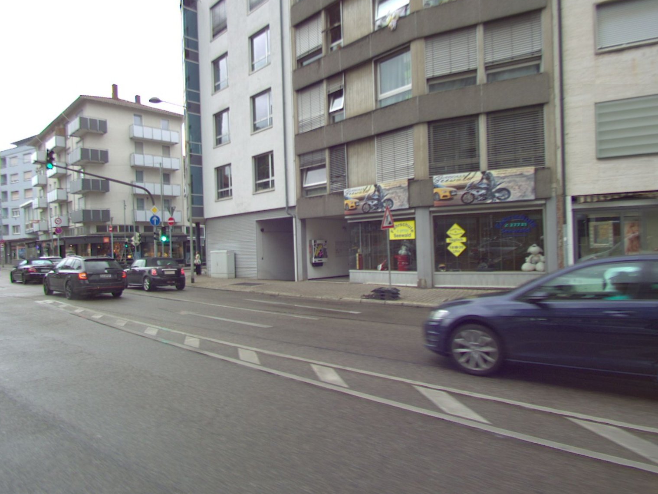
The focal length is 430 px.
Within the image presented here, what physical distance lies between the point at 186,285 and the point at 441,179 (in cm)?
1084

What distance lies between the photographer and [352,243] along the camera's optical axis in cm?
2231

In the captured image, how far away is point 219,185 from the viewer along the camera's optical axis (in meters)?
24.8

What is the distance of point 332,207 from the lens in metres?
18.1

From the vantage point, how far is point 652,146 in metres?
13.0

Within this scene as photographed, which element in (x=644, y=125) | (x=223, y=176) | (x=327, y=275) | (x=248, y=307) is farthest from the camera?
(x=223, y=176)

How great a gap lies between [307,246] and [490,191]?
8.50 m

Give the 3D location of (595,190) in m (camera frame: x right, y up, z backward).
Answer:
(7.78, 1.62, -13.47)

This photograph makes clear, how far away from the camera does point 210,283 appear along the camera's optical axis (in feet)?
67.5

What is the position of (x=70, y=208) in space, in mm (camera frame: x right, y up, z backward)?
(-27962, 4019, -44560)

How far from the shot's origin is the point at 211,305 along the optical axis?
1266 centimetres

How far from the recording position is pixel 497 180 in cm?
1433

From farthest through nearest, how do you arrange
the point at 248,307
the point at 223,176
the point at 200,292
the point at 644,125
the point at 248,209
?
the point at 223,176 > the point at 248,209 > the point at 200,292 > the point at 644,125 > the point at 248,307

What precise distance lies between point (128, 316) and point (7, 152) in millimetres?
77642

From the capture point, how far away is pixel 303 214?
762 inches

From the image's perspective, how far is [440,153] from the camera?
15.6 metres

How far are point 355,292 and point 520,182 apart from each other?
20.4 ft

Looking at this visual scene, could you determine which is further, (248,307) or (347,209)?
(347,209)

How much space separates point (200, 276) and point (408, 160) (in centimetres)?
1567

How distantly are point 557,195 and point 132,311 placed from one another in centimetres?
1285

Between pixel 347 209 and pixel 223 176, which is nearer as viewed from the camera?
pixel 347 209

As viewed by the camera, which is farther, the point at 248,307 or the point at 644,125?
the point at 644,125

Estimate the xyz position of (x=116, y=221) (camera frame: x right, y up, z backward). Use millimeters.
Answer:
(-21209, 2425, -41639)
